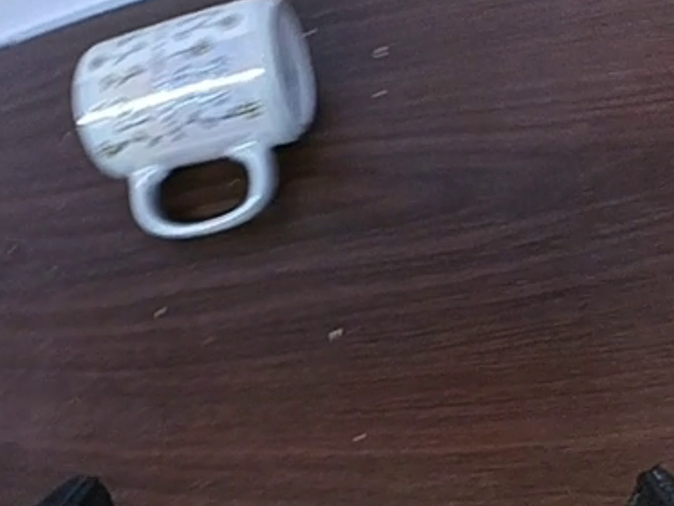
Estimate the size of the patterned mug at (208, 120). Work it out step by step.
Real size ≈ 13.6 cm
Endpoints: (91, 157), (314, 88)
Apparent size = √((314 − 91)² + (157 − 88)²) = 233 px
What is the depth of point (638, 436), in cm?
23.8
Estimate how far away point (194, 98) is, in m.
0.31
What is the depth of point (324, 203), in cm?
34.3
